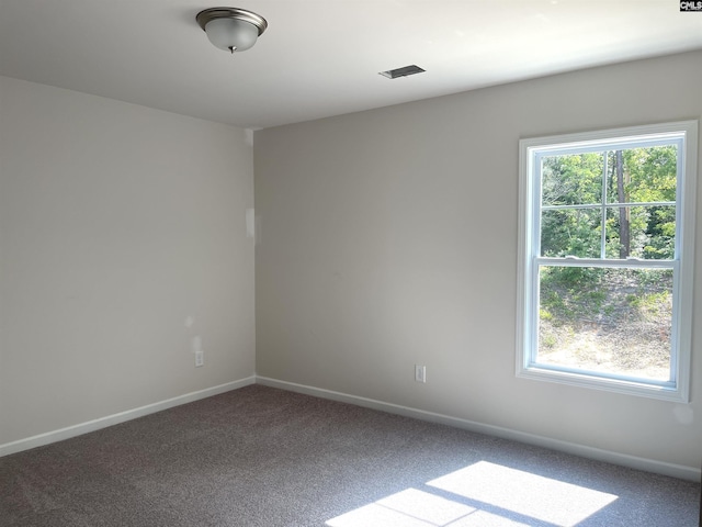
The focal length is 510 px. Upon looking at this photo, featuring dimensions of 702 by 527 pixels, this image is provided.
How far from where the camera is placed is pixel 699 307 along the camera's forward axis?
2857mm

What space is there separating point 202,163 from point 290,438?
8.11ft

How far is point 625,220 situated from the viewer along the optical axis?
124 inches

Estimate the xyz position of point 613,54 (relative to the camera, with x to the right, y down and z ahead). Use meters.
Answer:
(1.50, -1.19, 2.89)

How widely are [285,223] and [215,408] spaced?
68.9 inches

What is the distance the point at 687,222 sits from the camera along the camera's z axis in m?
2.88

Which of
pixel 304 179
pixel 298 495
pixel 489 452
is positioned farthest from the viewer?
pixel 304 179

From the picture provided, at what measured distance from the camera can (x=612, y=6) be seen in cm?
229

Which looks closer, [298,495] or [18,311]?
[298,495]

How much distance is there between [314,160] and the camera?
4.52 meters

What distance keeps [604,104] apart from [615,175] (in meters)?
0.44

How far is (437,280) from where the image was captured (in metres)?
3.82

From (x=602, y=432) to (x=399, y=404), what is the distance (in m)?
1.48

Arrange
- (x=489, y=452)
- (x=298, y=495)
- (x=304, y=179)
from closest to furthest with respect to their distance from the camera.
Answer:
1. (x=298, y=495)
2. (x=489, y=452)
3. (x=304, y=179)

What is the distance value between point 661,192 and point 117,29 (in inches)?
125

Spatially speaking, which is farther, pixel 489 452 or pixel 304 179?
pixel 304 179

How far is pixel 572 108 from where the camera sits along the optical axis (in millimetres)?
3223

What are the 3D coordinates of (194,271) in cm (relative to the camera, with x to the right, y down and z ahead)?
(-137, 7, 445)

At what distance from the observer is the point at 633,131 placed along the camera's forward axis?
3.00 metres

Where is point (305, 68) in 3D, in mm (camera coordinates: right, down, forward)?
(-281, -1203, 3127)

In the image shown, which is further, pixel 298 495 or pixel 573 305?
pixel 573 305

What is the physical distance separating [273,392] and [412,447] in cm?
171

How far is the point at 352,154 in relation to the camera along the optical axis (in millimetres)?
4266
